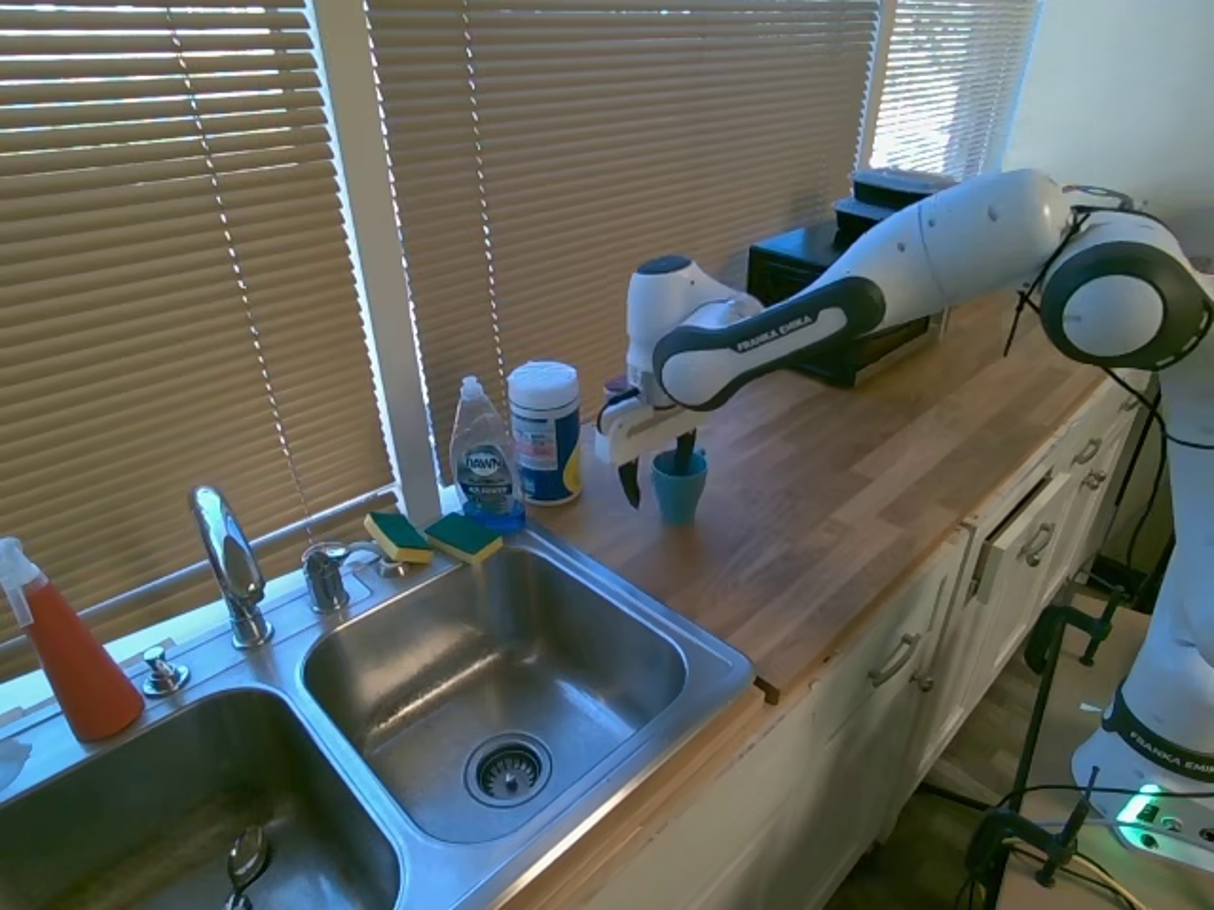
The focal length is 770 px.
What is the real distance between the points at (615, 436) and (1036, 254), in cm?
50.0
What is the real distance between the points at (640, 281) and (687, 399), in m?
0.164
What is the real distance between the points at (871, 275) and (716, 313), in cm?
18.5
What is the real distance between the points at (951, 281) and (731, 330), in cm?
21.2
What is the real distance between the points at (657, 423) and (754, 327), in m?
0.266
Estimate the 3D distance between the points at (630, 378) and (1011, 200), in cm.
46.9
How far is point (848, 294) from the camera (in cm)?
73.6
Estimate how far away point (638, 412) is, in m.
0.985
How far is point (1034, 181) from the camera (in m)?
0.672
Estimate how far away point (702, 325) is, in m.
0.842
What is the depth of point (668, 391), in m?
0.854
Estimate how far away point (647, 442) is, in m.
1.026
